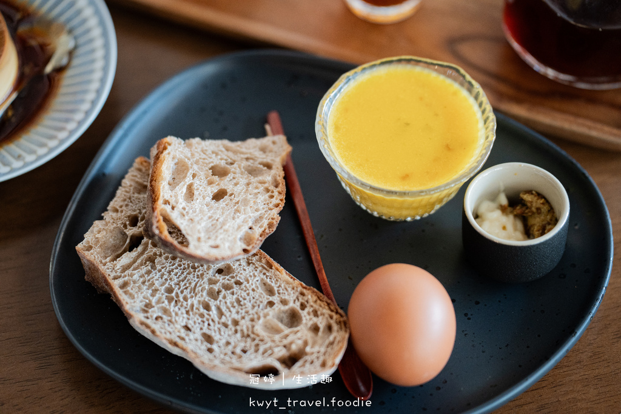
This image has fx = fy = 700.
Checking: how far is the glass bowl at pixel [413, 197] from my camera right now?
(a) 30.3 centimeters
(b) 140.1 centimeters
(c) 65.1 centimeters
Answer: (a)
Camera-to-second bread slice at pixel [216, 196] range?
(a) 19.8 centimeters
(b) 12.1 centimeters
(c) 52.5 centimeters
(d) 32.3 centimeters
Answer: (d)
Let me know the depth of the slice of sourdough bread at pixel [211, 301].
(a) 61.2 centimeters
(b) 125.6 centimeters
(c) 29.8 centimeters
Answer: (c)
Distance of the second bread slice at pixel [216, 196] relative to the orange soup in bowl at pixel [405, 133]?
(a) 9.1 centimeters
(b) 30.1 centimeters
(c) 20.2 centimeters
(d) 13.6 centimeters
Answer: (a)
Please tell me the depth of the orange soup in bowl at pixel [405, 133] as seen from the camera.
(a) 18.0 centimeters
(b) 32.1 centimeters
Answer: (b)
How far away does the brown egg at pixel [402, 324] sit from the point where this was shot?
(a) 14.0 centimeters
(b) 26.7 centimeters
(c) 7.4 centimeters
(d) 3.9 centimeters
Answer: (b)
Can you measure the brown egg at pixel [402, 324] to the slice of sourdough bread at pixel [211, 301]?
(a) 35.0 centimeters
(b) 17.0 centimeters
(c) 4.0 centimeters
(d) 8.3 centimeters
Answer: (d)
What's the z-distance of pixel [490, 240] from the camera?
(a) 29.0 centimeters
(b) 15.0 centimeters
Answer: (a)
